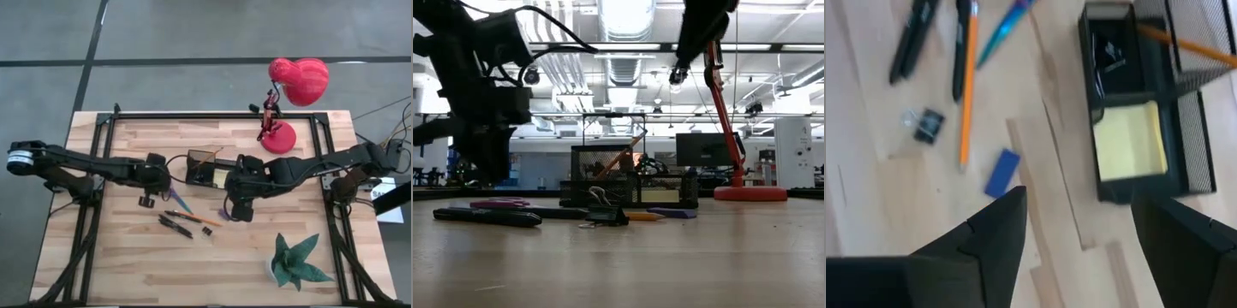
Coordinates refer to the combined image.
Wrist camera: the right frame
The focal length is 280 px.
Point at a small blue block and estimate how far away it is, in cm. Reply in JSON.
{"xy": [1003, 174], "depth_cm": 28.1}
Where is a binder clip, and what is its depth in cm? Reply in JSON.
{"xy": [927, 124], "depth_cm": 27.4}
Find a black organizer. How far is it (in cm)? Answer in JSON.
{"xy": [1160, 79], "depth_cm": 31.5}
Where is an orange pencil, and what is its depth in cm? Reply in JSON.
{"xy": [1215, 52], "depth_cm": 23.4}
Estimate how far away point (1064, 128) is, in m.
0.302
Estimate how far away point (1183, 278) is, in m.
0.072
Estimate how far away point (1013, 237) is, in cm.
8.3
